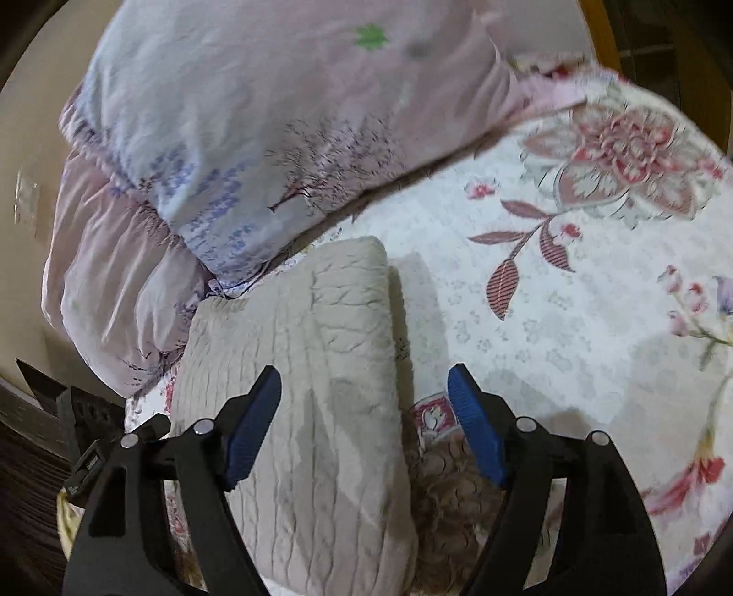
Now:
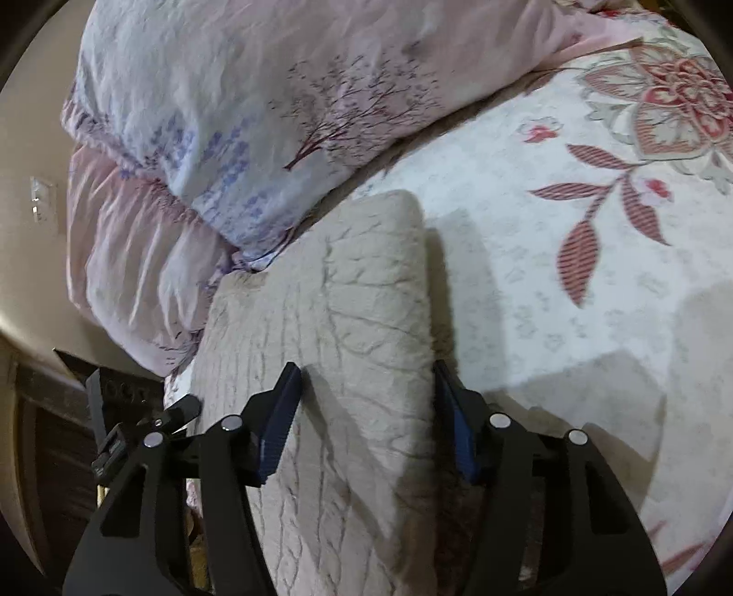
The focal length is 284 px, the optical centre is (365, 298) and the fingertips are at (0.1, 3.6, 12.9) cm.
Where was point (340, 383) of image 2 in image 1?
[327, 377]
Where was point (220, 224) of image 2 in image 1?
[202, 252]
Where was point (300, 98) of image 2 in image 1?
[291, 150]
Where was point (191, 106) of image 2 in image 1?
[195, 141]
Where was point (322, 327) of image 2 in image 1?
[310, 337]
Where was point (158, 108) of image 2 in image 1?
[163, 136]
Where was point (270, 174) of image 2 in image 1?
[256, 212]
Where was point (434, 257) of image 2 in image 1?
[394, 288]
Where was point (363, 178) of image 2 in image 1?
[334, 222]
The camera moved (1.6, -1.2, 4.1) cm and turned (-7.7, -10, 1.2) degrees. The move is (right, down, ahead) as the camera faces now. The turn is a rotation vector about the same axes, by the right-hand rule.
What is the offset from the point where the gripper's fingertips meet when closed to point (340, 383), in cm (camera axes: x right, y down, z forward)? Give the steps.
Match in image 1: (327, 377)
Lens distortion: small
Corrected for the turn = (327, 377) rotated by (7.7, 10, -1.2) degrees = (378, 337)
Shift in y = 337 - 383 = -46 px
Pixels from centre = 337 - 298 = 39 px
Depth = (focal length · move down - pixels from centre · move ahead) / shift = (284 · (-1.2) - 39 · 4.1) / (-46) = (-340.8 - 159.9) / (-46) = -500.7 / (-46) = 10.9 cm
Right of the camera = (x - centre x) · depth / focal length = (340 - 365) · 10.9 / 284 = -1.0 cm
Down from the camera = (y - centre y) · depth / focal length = (383 - 298) · 10.9 / 284 = 3.3 cm
Offset = (right, down, depth) - fingertips = (-1.0, 3.3, 10.9) - (0.1, 3.6, 12.9) = (-1.1, -0.3, -2.0) cm
Between the fingers? yes
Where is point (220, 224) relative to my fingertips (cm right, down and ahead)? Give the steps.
Match in image 1: (202, 252)
Lens distortion: too large to triangulate
Estimated depth ≈ 26.6 cm
Right of the camera ≈ -15.5 cm
Down from the camera ≈ -7.9 cm
Offset = (right, down, depth) - fingertips = (-15.5, -7.9, 26.6) - (0.1, 3.6, 12.9) = (-15.6, -11.5, 13.7) cm
Between the fingers? no
